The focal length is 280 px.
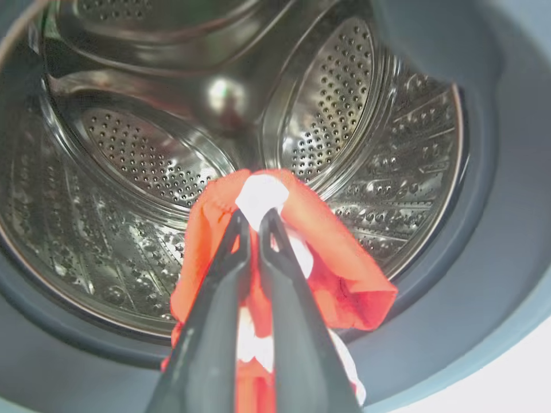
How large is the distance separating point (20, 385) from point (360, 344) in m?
0.249

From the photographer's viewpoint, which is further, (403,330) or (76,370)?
(403,330)

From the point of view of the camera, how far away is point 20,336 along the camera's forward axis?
16.2 centimetres

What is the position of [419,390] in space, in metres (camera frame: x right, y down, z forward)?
(0.105, 0.135, 0.209)

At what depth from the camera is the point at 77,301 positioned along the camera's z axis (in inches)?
8.72

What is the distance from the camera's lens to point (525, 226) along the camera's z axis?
0.151 meters

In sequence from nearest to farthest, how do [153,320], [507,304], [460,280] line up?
1. [507,304]
2. [460,280]
3. [153,320]

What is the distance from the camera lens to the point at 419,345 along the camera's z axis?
222mm

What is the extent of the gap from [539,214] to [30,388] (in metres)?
0.298

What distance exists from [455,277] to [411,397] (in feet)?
0.310

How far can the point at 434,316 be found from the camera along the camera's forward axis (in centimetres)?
22.1

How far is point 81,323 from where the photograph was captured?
0.215 metres

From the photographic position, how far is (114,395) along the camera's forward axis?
198 mm

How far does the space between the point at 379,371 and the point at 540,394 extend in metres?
0.120

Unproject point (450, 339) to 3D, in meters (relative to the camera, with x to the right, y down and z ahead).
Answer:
(0.123, 0.094, 0.204)

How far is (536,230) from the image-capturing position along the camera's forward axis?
0.473ft

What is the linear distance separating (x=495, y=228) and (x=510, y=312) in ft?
0.163

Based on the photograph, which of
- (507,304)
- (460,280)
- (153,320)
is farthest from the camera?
(153,320)

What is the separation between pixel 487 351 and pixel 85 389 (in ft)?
0.880

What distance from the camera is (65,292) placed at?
8.40 inches

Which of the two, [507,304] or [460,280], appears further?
[460,280]

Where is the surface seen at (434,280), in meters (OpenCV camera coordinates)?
(0.127, 0.060, 0.232)
